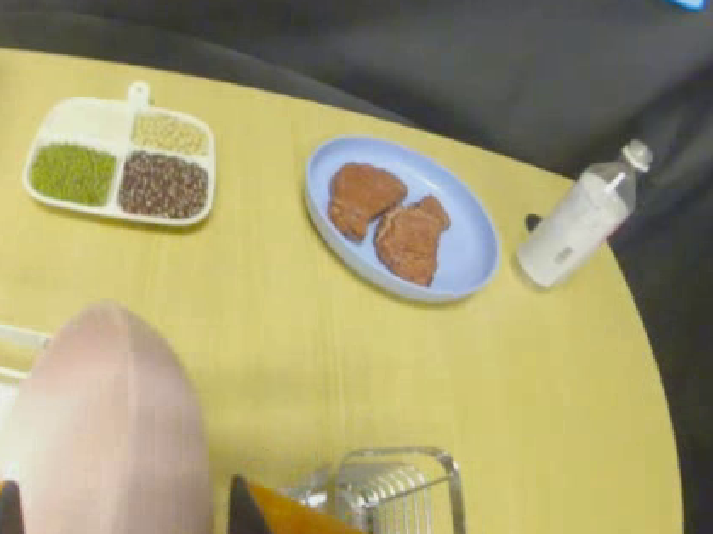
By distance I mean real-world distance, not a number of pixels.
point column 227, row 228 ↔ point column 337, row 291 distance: 0.112 m.
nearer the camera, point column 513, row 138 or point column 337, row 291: Point column 337, row 291.
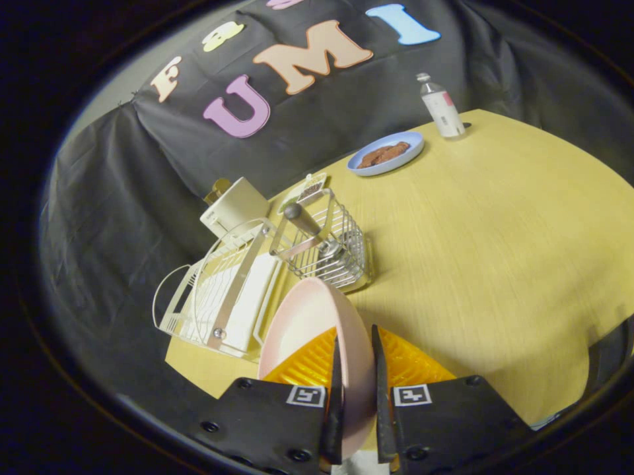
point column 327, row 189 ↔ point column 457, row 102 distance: 0.672 m.
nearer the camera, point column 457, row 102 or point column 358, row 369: Point column 358, row 369.
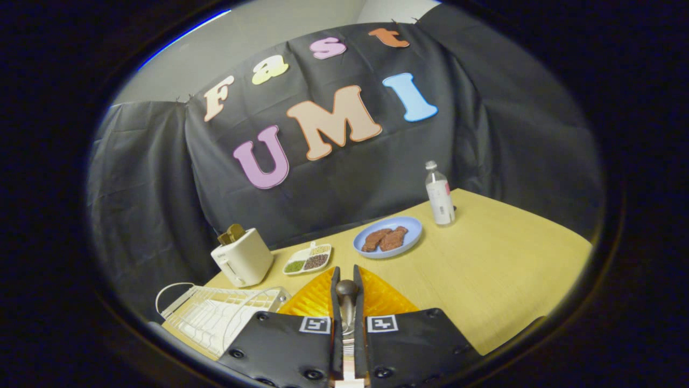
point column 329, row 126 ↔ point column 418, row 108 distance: 0.414 m.
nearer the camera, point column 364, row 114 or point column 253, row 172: Point column 364, row 114.
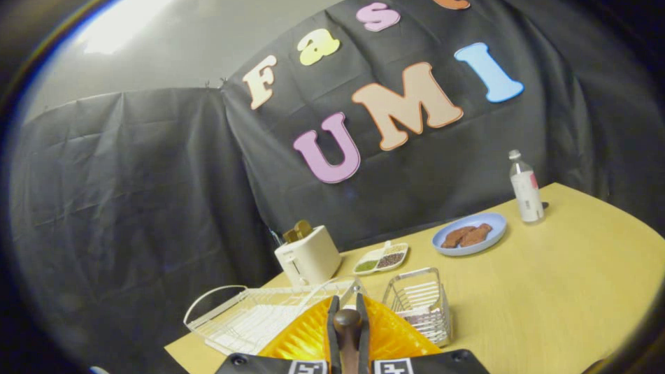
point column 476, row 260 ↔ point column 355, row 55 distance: 1.003 m.
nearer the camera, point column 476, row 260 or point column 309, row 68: Point column 476, row 260.
